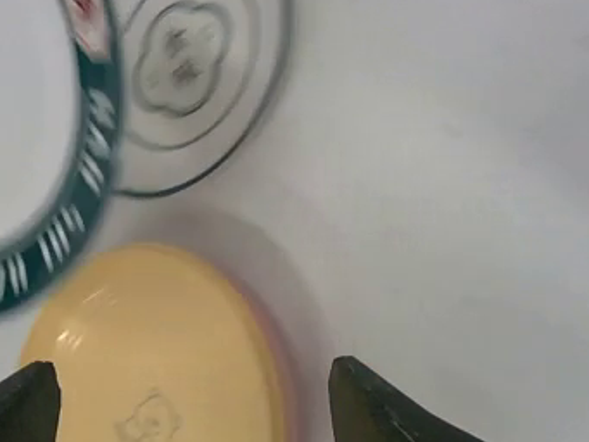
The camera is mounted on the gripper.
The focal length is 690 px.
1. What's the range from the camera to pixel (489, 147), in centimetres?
32.7
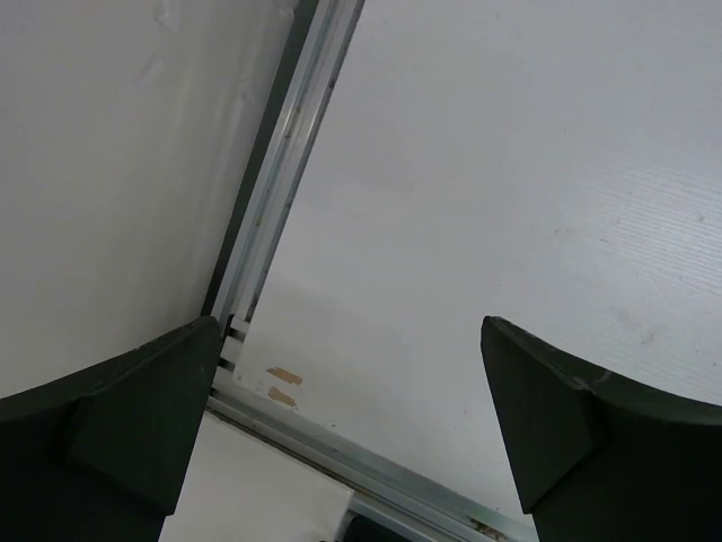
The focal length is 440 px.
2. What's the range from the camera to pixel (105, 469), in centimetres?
8.4
